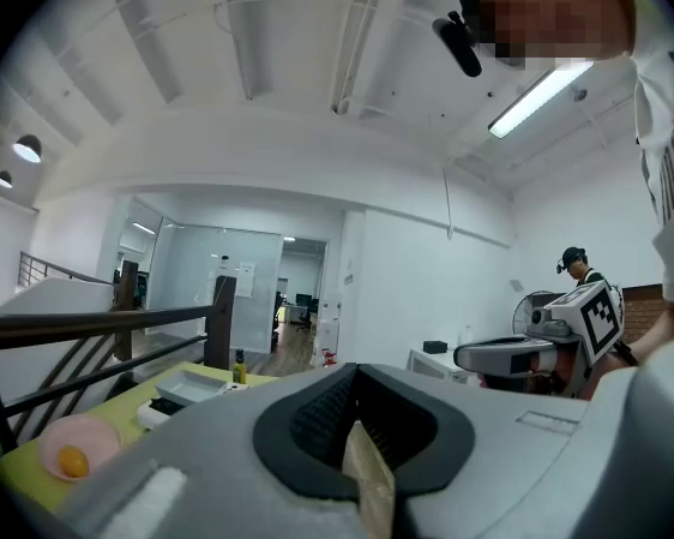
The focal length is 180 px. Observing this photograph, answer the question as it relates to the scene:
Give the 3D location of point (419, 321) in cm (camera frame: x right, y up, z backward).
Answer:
(85.0, -53.7, -172.1)

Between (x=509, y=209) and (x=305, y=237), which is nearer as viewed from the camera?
(x=509, y=209)

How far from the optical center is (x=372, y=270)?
1.731 m

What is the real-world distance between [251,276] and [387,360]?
294.4 cm

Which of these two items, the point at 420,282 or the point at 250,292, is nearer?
the point at 420,282

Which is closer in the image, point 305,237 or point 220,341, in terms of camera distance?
point 220,341

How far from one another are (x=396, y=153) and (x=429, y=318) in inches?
79.01

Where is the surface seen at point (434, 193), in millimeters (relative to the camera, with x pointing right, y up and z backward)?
(1173, 938, -1942)

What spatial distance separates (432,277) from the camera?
1.814 m

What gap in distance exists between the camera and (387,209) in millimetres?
1818

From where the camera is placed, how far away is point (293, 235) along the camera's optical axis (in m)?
3.629

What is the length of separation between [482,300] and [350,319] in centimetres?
172.0

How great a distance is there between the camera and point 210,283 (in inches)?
129.56

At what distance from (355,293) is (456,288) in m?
1.200

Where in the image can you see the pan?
[196,388]

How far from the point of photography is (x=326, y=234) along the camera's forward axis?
3.727m

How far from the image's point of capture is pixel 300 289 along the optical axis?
624.2 centimetres

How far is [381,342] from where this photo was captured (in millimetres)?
1637
